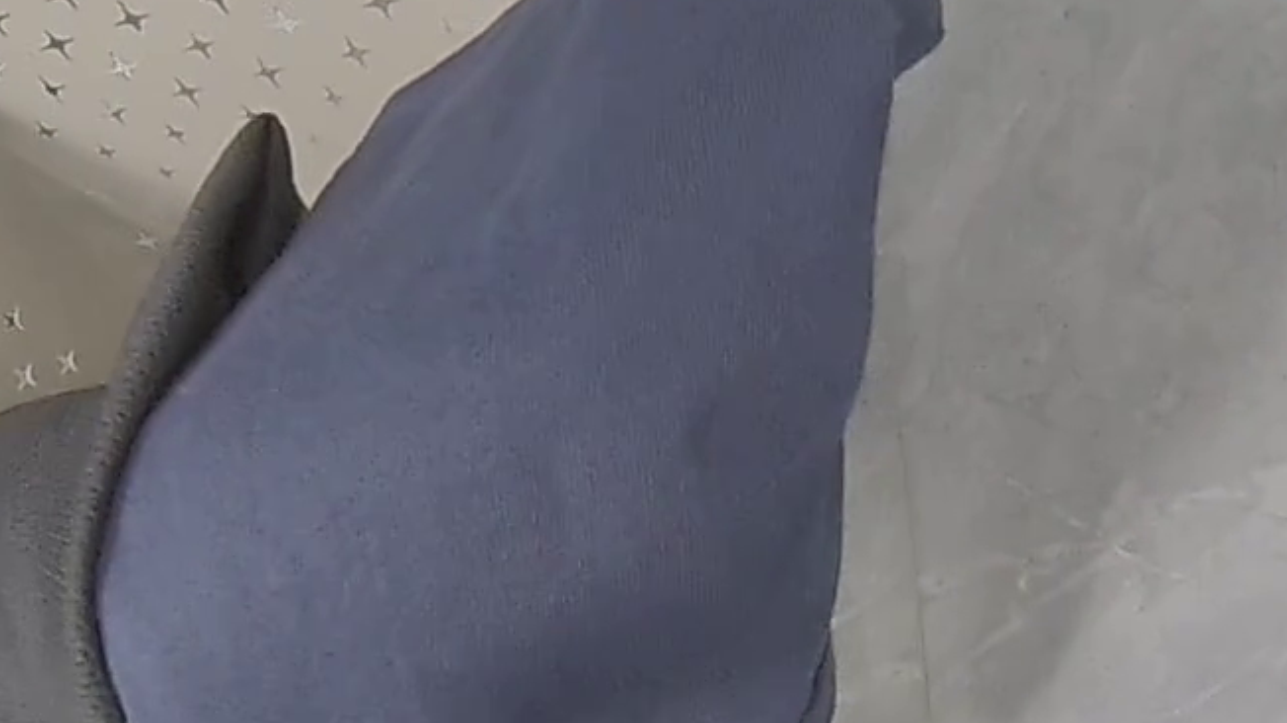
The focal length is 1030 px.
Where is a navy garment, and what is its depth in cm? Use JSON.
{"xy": [466, 587], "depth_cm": 11.1}
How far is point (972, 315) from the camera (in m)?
0.508
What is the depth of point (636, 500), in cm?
11.1
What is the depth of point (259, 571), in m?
0.111
